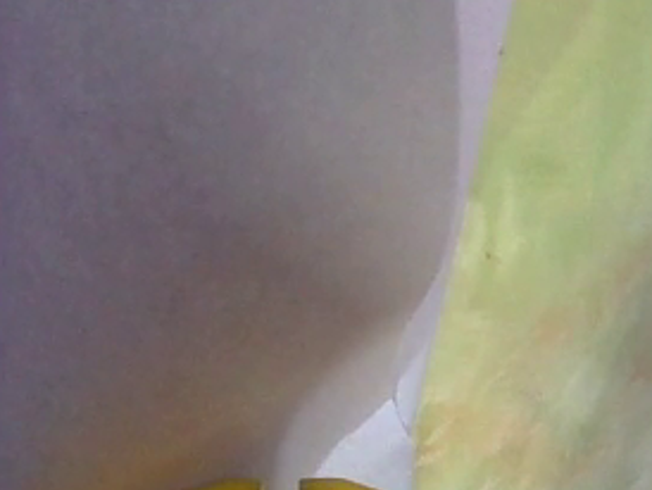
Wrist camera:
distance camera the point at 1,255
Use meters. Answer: About 0.065 meters from the camera.
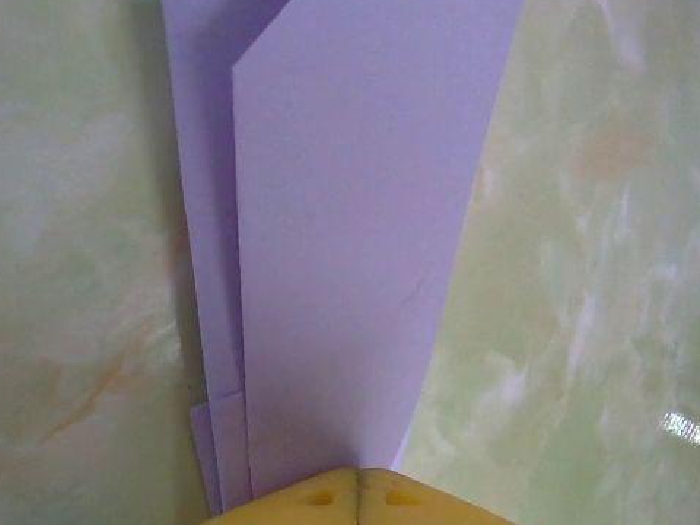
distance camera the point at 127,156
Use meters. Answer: About 0.068 meters from the camera.
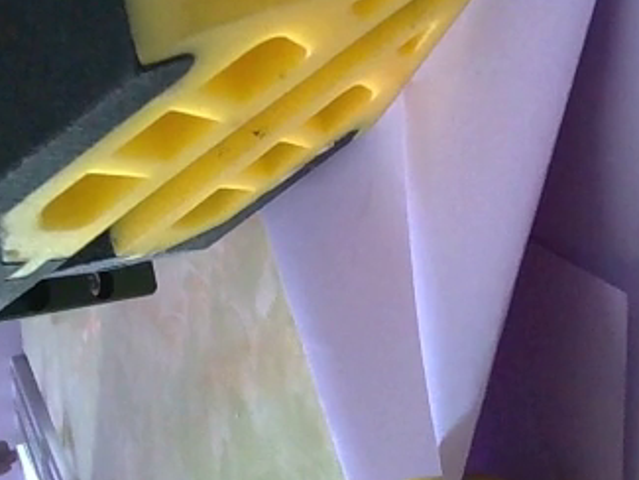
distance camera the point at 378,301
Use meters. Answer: About 0.120 meters from the camera.
